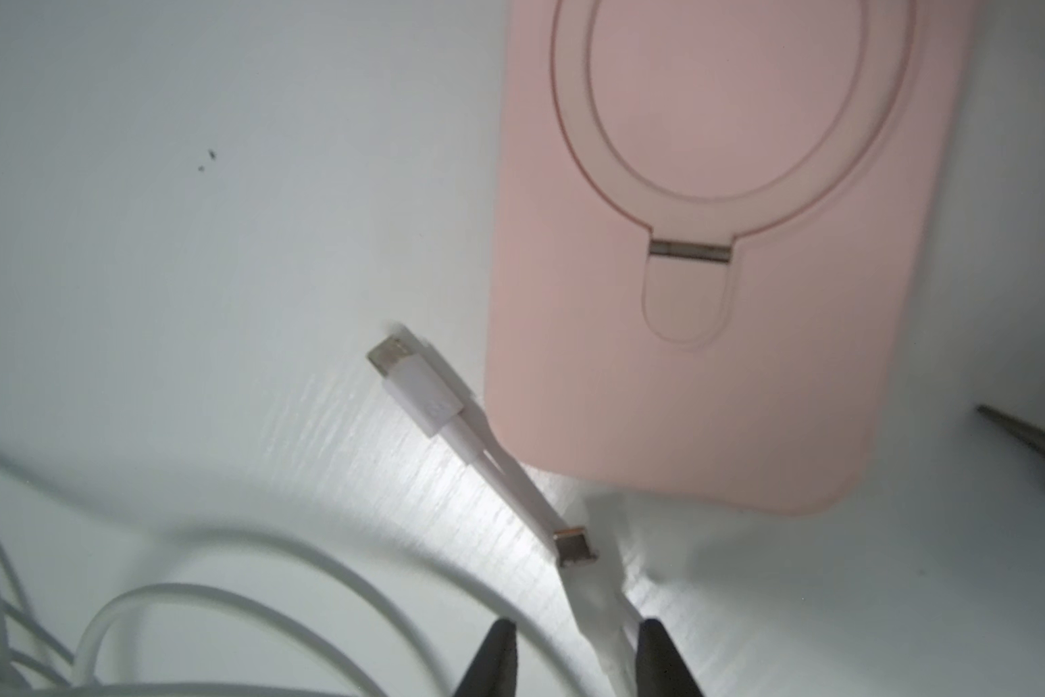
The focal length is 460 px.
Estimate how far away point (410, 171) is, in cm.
10.0
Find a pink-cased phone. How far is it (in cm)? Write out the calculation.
Position in the image: (727, 130)
Edge pixels: (496, 222), (917, 250)
Size in pixels = sqrt((917 - 496)^2 + (250 - 222)^2) = 422 px
Actual size: about 7.6 cm
Depth = focal length * actual size / size in pixels = 460 * 7.6 / 422 = 8.3 cm
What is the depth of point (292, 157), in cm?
10.5
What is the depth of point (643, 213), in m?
0.09
